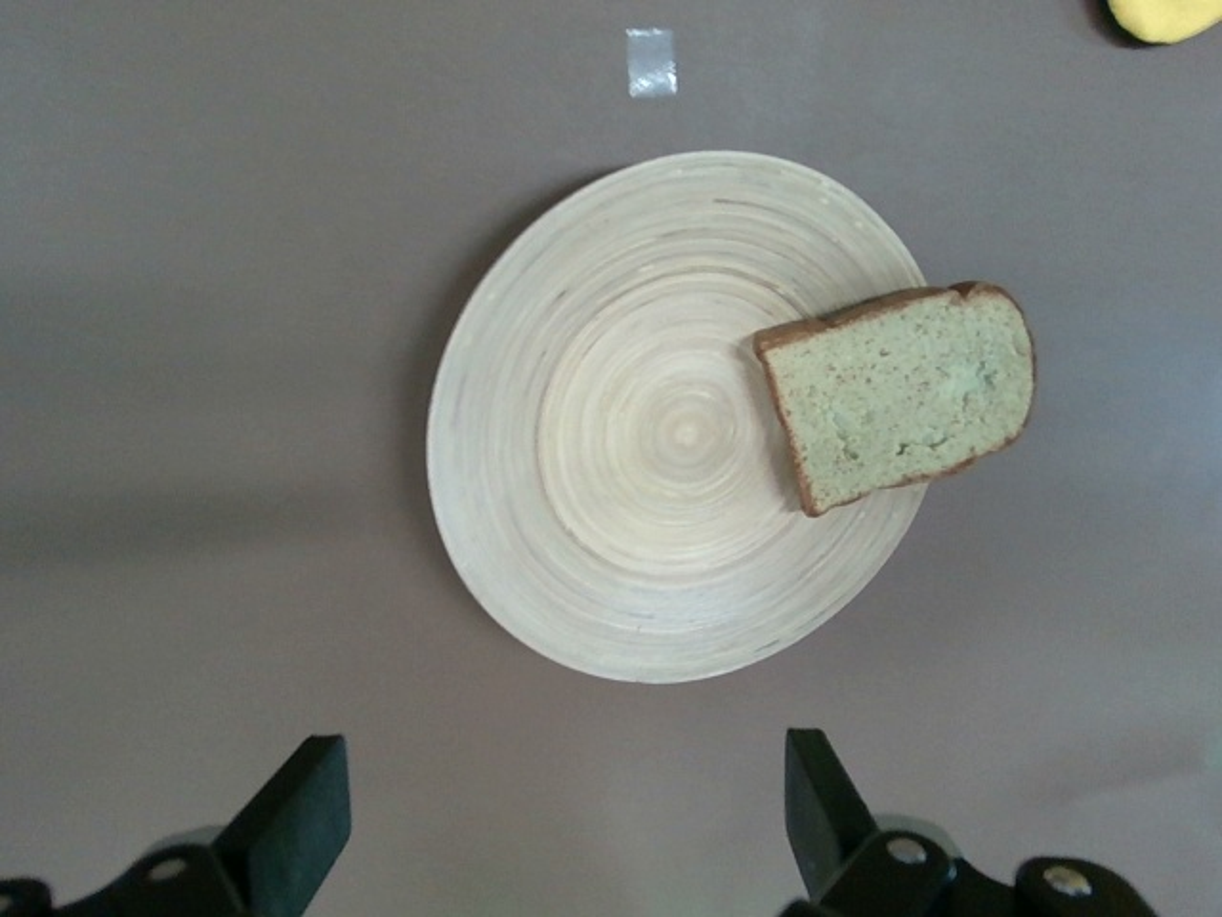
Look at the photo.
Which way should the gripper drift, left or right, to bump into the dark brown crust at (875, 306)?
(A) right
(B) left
A
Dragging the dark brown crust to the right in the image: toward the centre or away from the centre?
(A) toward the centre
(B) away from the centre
B
